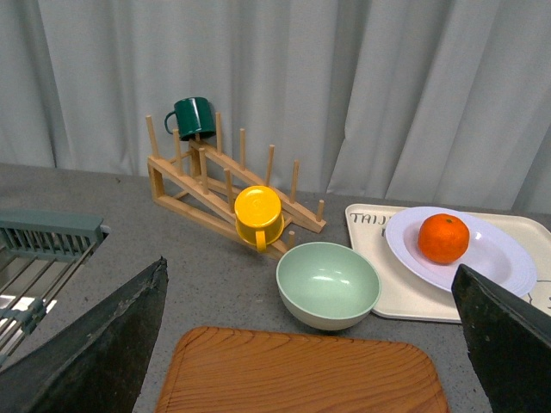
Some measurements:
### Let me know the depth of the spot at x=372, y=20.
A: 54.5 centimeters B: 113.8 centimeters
A: 54.5 centimeters

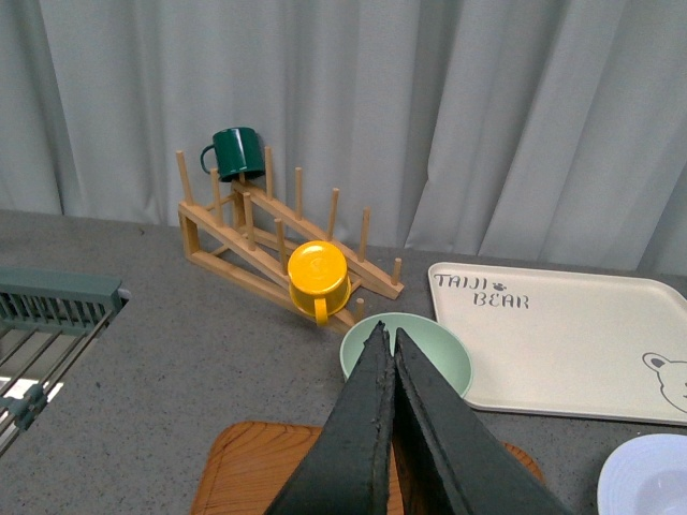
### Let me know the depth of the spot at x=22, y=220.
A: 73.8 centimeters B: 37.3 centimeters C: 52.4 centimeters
A: 73.8 centimeters

